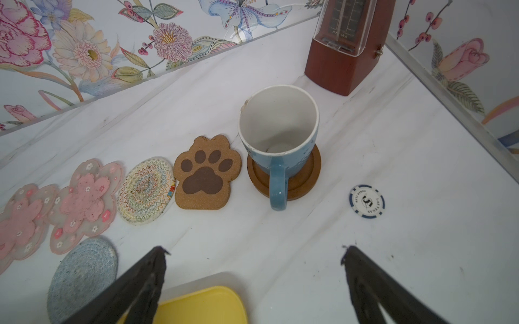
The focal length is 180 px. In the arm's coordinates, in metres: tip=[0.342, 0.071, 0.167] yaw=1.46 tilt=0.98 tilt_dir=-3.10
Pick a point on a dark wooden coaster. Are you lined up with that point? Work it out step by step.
Dark wooden coaster: pixel (302, 182)
Spot straight below the gripper: (277, 257)
Gap right in the picture ≈ 0.042 m
Gap up in the picture ≈ 0.086 m
Picture right, in the arm's axes = (cos(yaw), sin(yaw)) = (cos(1.46), sin(1.46)) = (0.111, 0.994)
Picture up, in the arm's axes = (-sin(yaw), cos(yaw)) = (-0.994, 0.111)
Move = gap right * picture right + gap up * picture up = 0.042 * (0.111, 0.994) + 0.086 * (-0.994, 0.111) = (-0.081, 0.051) m
New position = tip + move = (0.342, 0.071) + (-0.081, 0.051) = (0.261, 0.122) m
Length of the move = sqrt((-0.081)^2 + 0.051^2) = 0.096 m
Lined up (within 0.02 m)? 0.096 >= 0.02, so no
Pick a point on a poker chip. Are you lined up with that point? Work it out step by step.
Poker chip: pixel (367, 201)
Spot straight below the gripper: (277, 257)
Gap right in the picture ≈ 0.120 m
Gap up in the picture ≈ 0.059 m
Picture right, in the arm's axes = (cos(yaw), sin(yaw)) = (cos(1.46), sin(1.46)) = (0.111, 0.994)
Picture up, in the arm's axes = (-sin(yaw), cos(yaw)) = (-0.994, 0.111)
Move = gap right * picture right + gap up * picture up = 0.120 * (0.111, 0.994) + 0.059 * (-0.994, 0.111) = (-0.045, 0.126) m
New position = tip + move = (0.342, 0.071) + (-0.045, 0.126) = (0.297, 0.197) m
Length of the move = sqrt((-0.045)^2 + 0.126^2) = 0.134 m
Lined up (within 0.02 m)? 0.134 >= 0.02, so no
